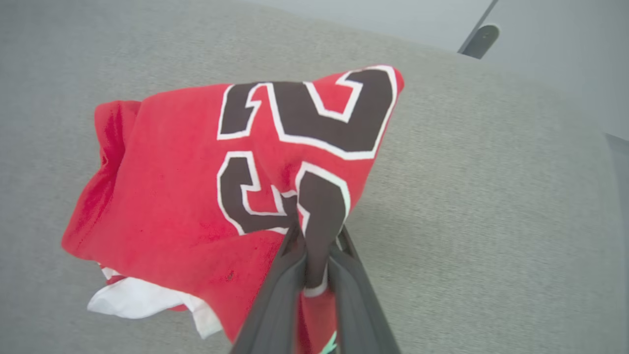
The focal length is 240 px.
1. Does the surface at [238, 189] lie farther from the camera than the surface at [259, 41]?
No
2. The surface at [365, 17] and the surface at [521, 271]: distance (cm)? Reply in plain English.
Taking depth into account, the surface at [365, 17] and the surface at [521, 271] are 47.4 centimeters apart.
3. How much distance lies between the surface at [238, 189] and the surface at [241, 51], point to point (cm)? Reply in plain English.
In the real scene, the surface at [238, 189] and the surface at [241, 51] are separated by 21.0 centimeters, point to point.
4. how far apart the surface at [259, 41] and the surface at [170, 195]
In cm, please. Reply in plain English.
As the crow flies, the surface at [259, 41] to the surface at [170, 195] is 21.2 centimeters.
